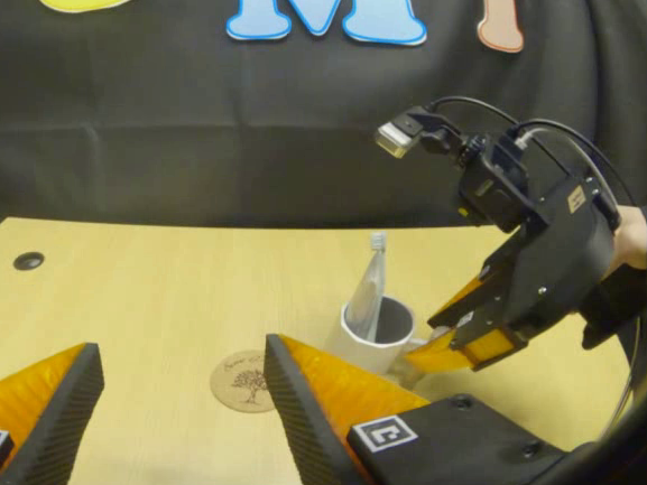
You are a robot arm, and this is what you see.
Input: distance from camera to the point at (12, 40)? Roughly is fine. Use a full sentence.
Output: From where the picture was taken, the point at (12, 40) is about 430 millimetres away.
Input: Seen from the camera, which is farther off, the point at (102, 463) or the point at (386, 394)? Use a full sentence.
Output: Ranking the point at (102, 463) and the point at (386, 394) by depth, the farther comes out as the point at (102, 463).
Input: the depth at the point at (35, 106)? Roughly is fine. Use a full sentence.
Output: Measured from the camera, the point at (35, 106) is 532 millimetres away.
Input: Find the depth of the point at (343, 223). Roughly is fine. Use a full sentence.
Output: The camera is separated from the point at (343, 223) by 832 millimetres.
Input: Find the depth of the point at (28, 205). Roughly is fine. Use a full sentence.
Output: Seen from the camera, the point at (28, 205) lies at a depth of 646 millimetres.
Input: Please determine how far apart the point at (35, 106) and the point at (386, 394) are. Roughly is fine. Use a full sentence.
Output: Going straight from the point at (35, 106) to the point at (386, 394) covers 848 millimetres.
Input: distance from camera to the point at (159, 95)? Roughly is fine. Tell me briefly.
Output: The depth of the point at (159, 95) is 601 millimetres.
